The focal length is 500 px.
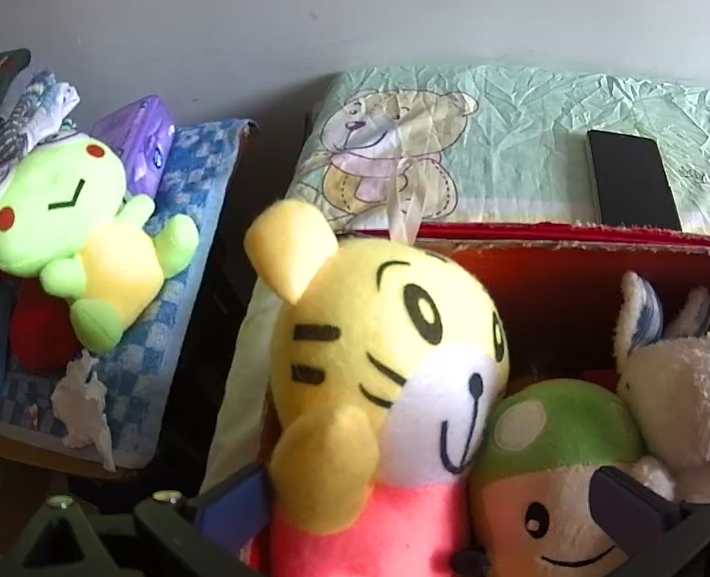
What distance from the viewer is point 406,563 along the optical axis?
15.3cm

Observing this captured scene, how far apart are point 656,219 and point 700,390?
26.4cm

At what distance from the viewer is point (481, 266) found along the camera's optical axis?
0.22 m

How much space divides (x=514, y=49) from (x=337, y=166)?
0.879 feet

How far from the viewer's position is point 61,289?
328 millimetres

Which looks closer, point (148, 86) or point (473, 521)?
point (473, 521)

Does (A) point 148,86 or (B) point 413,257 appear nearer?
(B) point 413,257

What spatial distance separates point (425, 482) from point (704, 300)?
0.540 ft

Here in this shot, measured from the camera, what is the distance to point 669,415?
15.0cm

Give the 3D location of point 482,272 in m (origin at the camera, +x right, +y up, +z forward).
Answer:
(0.058, 0.008, 0.223)

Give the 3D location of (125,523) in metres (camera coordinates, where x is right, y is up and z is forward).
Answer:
(-0.049, -0.045, 0.087)

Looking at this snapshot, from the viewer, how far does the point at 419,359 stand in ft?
0.51

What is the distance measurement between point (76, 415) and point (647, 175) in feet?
1.71

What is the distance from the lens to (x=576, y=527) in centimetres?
15.0

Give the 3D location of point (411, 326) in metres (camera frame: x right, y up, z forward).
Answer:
(0.018, -0.012, 0.158)

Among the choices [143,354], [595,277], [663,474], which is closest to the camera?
[663,474]

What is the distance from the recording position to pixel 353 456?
0.434ft

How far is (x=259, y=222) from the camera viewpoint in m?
0.17

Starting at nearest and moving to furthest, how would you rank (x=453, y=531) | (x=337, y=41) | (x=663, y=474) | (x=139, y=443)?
1. (x=663, y=474)
2. (x=453, y=531)
3. (x=139, y=443)
4. (x=337, y=41)

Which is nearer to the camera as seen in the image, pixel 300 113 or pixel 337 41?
pixel 337 41

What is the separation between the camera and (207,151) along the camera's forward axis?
1.748 feet

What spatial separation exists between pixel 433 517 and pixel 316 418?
0.07m

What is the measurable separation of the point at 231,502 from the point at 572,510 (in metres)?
0.12
